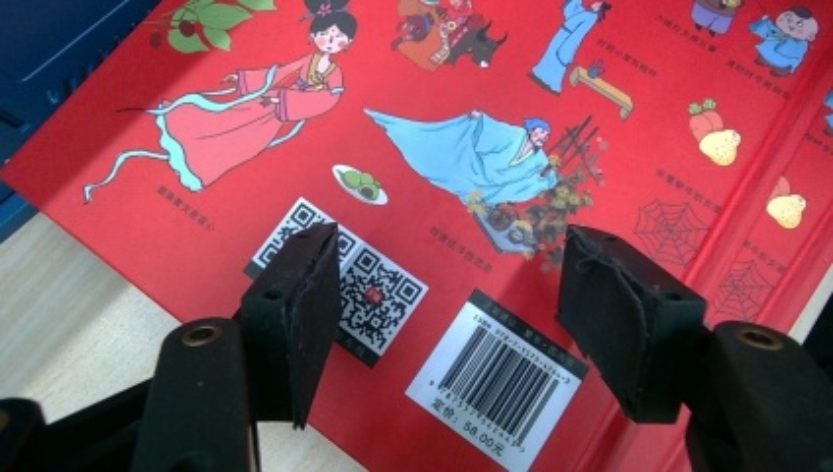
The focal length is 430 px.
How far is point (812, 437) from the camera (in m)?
0.05
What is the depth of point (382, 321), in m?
0.11
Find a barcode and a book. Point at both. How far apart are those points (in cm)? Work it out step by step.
Barcode: pixel (498, 382), depth ≈ 10.3 cm
Book: pixel (454, 124), depth ≈ 11.7 cm
Gap across the image ≈ 6.7 cm
Depth gap = 11.7 - 10.3 = 1.4 cm
Straight-line distance = √(gap across the image² + depth gap²) = √(6.7² + 1.4²) = 6.8 cm
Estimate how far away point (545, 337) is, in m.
0.11
